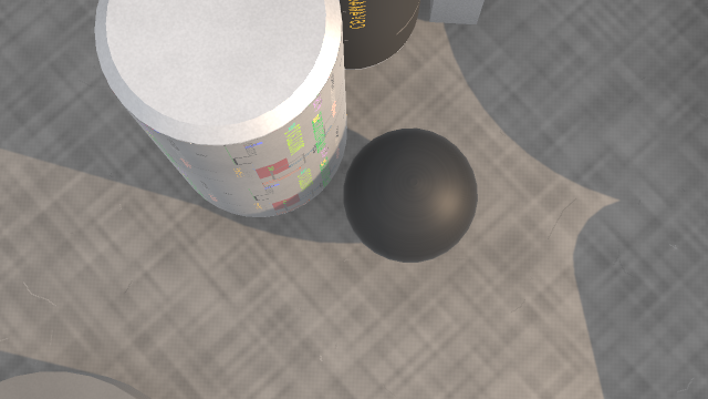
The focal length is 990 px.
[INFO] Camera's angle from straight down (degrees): 11
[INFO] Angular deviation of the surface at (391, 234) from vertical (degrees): 40
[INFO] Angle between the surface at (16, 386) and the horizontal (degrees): 0
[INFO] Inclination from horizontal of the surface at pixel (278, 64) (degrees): 0
